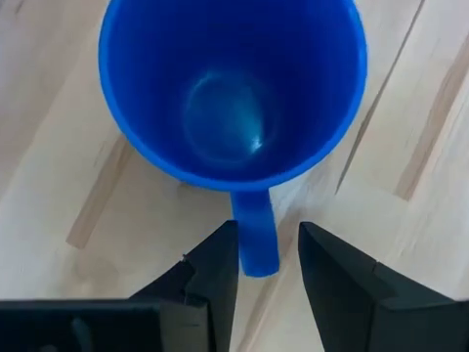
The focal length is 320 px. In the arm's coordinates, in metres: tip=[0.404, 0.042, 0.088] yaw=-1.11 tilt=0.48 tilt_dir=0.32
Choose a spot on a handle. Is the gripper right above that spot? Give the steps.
Handle: at (252, 209)
Going straight down, the gripper lands at: (269, 233)
Gap right in the image ≈ -0.006 m
Gap up in the image ≈ 0.008 m
Image right, in the arm's axes = (cos(yaw), sin(yaw)) = (cos(-1.11), sin(-1.11)) = (0.445, -0.896)
Image up, in the arm's axes = (-sin(yaw), cos(yaw)) = (0.896, 0.445)
Move = gap right · image right + gap up · image up = -0.006 · (0.445, -0.896) + 0.008 · (0.896, 0.445) = (0.004, 0.009) m
Target = tip + move = (0.404, 0.042) + (0.004, 0.009) = (0.408, 0.051) m
Distance to move = √(0.004² + 0.009²) = 0.010 m
Lined up (within 0.02 m)? 0.010 < 0.02, so yes
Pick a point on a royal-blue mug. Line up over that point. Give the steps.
Royal-blue mug: at (233, 74)
Going straight down, the gripper lands at: (269, 233)
Gap right in the image ≈ -0.011 m
Gap up in the image ≈ 0.088 m
Image right, in the arm's axes = (cos(yaw), sin(yaw)) = (cos(-1.11), sin(-1.11)) = (0.445, -0.896)
Image up, in the arm's axes = (-sin(yaw), cos(yaw)) = (0.896, 0.445)
Move = gap right · image right + gap up · image up = -0.011 · (0.445, -0.896) + 0.088 · (0.896, 0.445) = (0.074, 0.049) m
Target = tip + move = (0.404, 0.042) + (0.074, 0.049) = (0.478, 0.091) m
Distance to move = √(0.074² + 0.049²) = 0.089 m
Lined up to begin with (within 0.02 m)? 0.089 ≥ 0.02, so no
